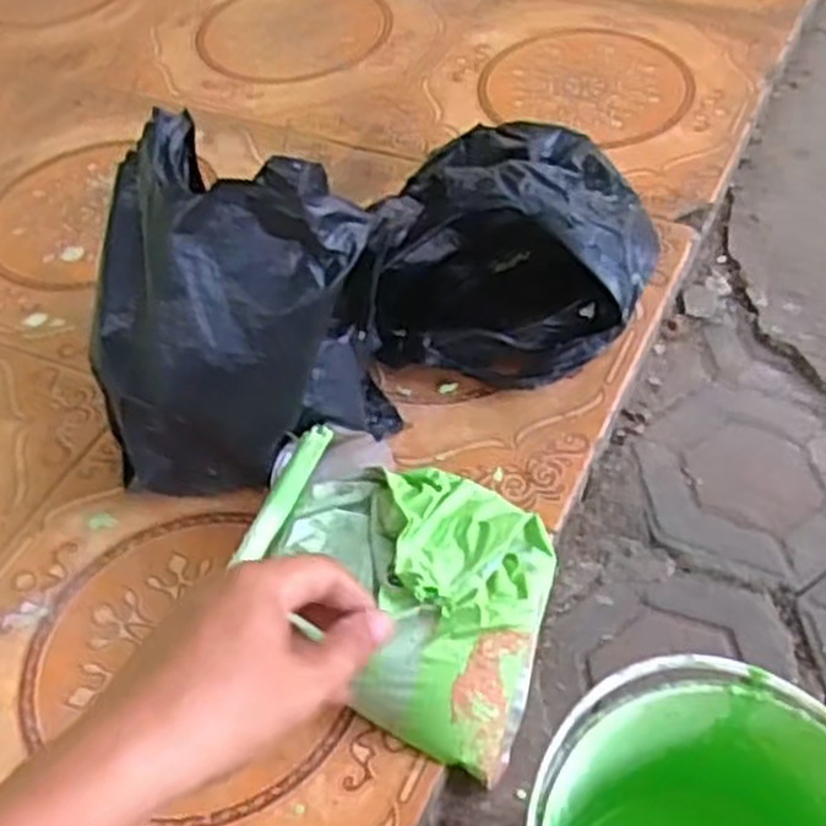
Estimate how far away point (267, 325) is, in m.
0.660
